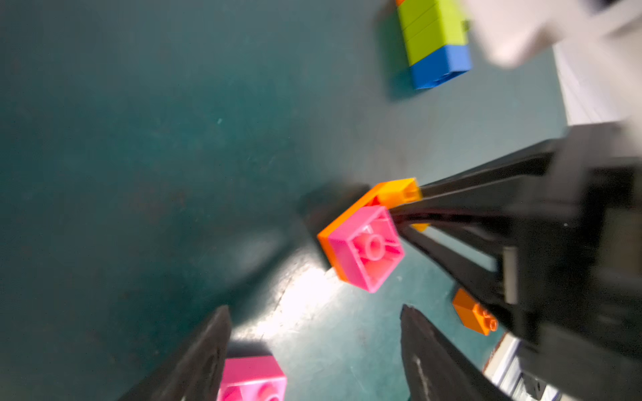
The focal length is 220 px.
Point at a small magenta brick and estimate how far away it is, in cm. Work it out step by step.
Position in the image: (364, 241)
Edges: (337, 262), (398, 237)
Size in the image = sqrt((398 - 337)^2 + (262 - 237)^2) = 66 px
Actual size ≈ 3.8 cm
Depth = focal length * actual size / size in the image = 220 * 3.8 / 66 = 12.7 cm
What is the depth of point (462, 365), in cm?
6.3
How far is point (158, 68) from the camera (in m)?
0.101
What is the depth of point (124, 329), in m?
0.091
